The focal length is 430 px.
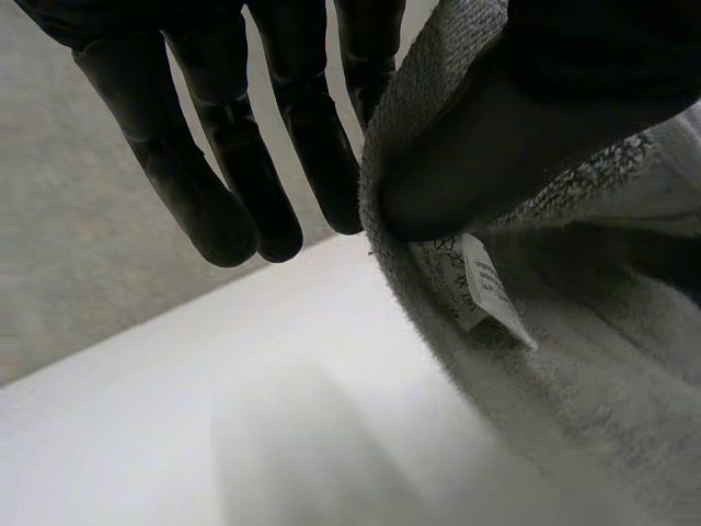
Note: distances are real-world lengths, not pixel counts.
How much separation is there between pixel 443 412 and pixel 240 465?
0.152 m

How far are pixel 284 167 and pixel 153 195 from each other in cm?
18.3

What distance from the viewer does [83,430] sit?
16.16 inches

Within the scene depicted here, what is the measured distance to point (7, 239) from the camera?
1.719ft

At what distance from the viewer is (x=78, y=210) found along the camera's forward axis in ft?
1.791

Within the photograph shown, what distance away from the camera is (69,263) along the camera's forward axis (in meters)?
0.557

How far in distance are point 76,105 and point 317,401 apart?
46.3 cm

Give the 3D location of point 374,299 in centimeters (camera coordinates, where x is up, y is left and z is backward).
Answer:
(-3.6, -2.5, -47.3)

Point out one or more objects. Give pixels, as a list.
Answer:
- white label (482, 287)
- towel (592, 373)

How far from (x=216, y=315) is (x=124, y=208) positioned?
188 mm

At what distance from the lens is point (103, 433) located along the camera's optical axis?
394mm

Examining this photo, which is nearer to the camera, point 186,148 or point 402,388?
point 186,148

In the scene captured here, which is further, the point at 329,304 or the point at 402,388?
the point at 329,304

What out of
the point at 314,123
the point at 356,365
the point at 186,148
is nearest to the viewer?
the point at 186,148

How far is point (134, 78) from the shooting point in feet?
0.352

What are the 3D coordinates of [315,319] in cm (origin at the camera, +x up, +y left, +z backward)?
(-5.8, 3.9, -47.2)

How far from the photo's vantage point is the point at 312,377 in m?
0.381

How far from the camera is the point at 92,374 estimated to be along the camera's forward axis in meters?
0.515
